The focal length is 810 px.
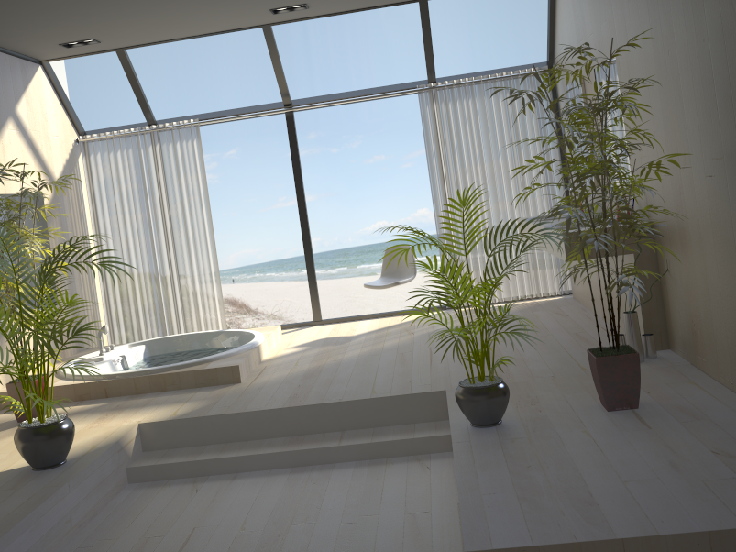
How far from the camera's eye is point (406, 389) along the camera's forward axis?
4.87 metres

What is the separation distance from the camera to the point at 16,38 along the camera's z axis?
6102mm

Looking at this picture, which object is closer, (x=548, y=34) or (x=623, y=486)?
(x=623, y=486)

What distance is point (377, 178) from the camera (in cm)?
1782

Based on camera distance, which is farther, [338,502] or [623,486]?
[338,502]

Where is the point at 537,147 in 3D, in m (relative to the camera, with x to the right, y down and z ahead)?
(1.54, -1.18, 7.39)

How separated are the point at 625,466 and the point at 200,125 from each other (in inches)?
219

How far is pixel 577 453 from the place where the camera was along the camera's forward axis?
3435mm

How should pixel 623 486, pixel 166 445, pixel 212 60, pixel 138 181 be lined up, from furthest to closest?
pixel 212 60 → pixel 138 181 → pixel 166 445 → pixel 623 486

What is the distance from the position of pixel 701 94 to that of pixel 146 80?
1474 cm

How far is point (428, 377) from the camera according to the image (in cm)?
510

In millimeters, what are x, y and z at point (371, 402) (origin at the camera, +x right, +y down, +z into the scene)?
(19, 722, 4762)

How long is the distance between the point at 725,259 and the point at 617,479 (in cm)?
131

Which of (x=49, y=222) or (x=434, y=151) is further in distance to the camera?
(x=434, y=151)

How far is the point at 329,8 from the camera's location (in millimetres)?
6623

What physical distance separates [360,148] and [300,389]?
13.0 metres

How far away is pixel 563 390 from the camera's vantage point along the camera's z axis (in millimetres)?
4416

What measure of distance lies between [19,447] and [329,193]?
1404cm

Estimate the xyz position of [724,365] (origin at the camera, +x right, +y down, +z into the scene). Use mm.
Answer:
(1731, 428, 4076)

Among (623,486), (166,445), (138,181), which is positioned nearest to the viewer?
(623,486)

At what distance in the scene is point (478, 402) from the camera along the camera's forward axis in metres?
3.85

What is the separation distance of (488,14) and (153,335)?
39.5 feet

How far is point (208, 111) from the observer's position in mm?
17253
